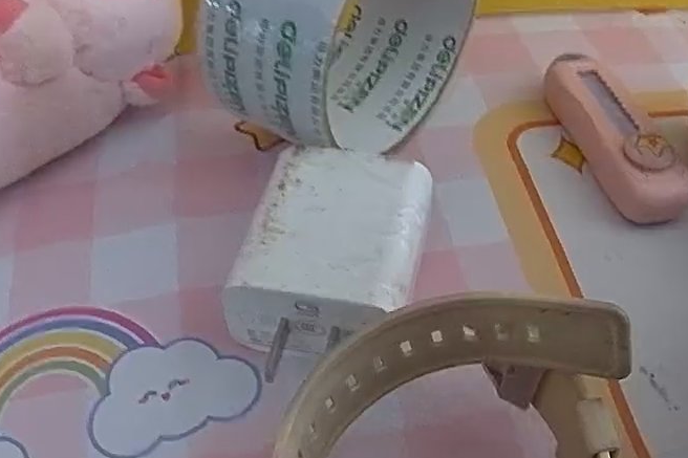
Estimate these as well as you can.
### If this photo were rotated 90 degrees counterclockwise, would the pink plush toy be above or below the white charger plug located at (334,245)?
Below

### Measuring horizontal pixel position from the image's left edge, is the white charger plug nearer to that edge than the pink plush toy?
No

